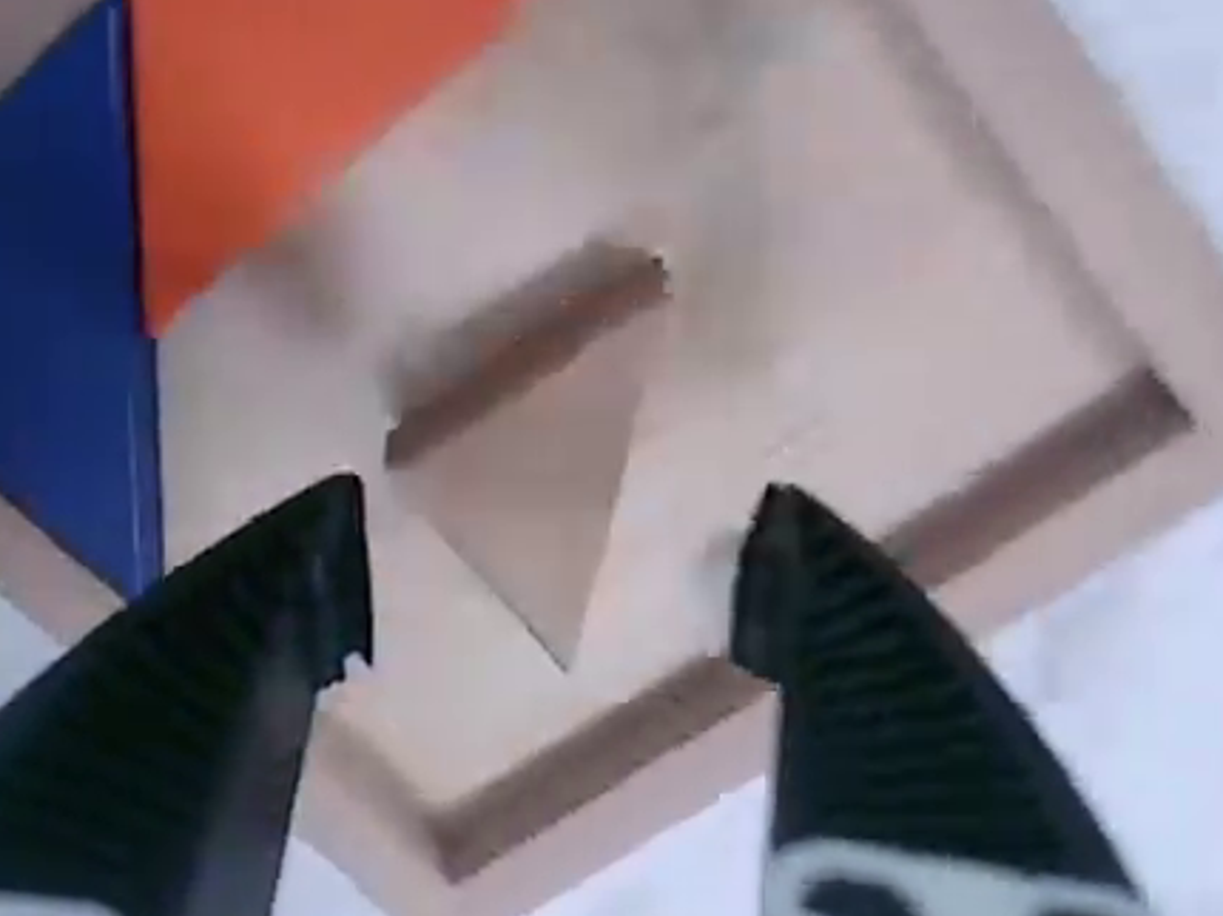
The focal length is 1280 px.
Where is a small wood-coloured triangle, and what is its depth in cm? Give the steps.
Location: (530, 470)
Opposite edges: (414, 413), (623, 467)
Size in pixels = sqrt((623 - 414)**2 + (467 - 413)**2) = 216 px
Real size ~ 2.3 cm
Distance = focal length * real size / size in pixels = 1280 * 2.3 / 216 = 13.6 cm
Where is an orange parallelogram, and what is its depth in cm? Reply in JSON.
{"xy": [351, 27], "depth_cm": 11.4}
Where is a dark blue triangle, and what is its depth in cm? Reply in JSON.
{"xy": [7, 314], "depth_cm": 12.6}
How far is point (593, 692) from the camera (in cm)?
15.1
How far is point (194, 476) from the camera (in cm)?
13.9
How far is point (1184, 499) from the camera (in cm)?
13.6
